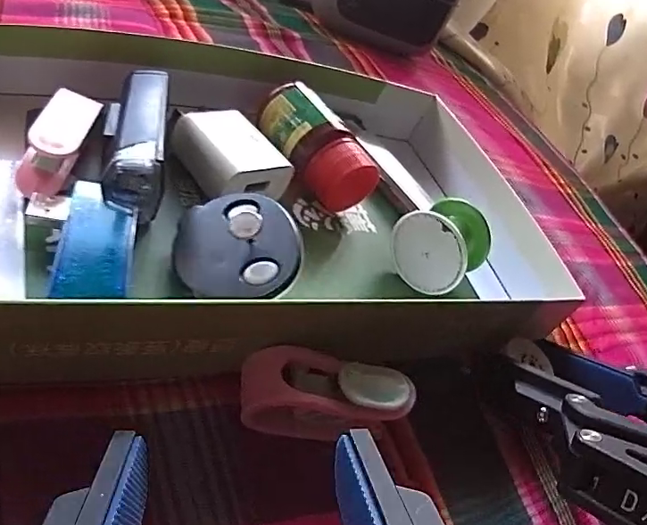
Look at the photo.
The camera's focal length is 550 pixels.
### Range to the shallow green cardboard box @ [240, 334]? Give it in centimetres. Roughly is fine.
Around 14 centimetres.

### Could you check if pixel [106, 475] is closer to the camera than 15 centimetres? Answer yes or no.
Yes.

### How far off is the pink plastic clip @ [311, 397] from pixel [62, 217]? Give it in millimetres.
Around 93 millimetres.

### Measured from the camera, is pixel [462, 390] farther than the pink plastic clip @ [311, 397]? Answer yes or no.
Yes.

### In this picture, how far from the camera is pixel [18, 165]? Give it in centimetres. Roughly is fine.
Around 18 centimetres.

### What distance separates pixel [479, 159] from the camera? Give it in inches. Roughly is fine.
Around 11 inches.

